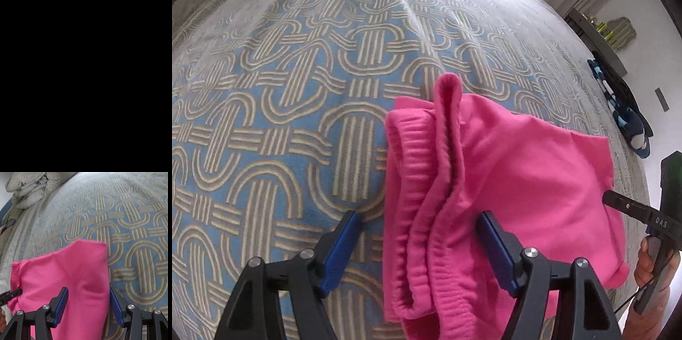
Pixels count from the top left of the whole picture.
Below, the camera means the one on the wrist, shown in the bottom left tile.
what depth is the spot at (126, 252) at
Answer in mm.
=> 132 millimetres.
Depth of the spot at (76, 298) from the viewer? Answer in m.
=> 0.124 metres.
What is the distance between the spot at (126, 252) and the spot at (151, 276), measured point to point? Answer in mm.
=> 53 millimetres.
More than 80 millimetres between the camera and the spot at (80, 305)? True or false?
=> True.
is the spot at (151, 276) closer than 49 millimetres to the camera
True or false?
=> False.
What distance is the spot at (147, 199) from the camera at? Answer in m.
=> 0.146 metres.
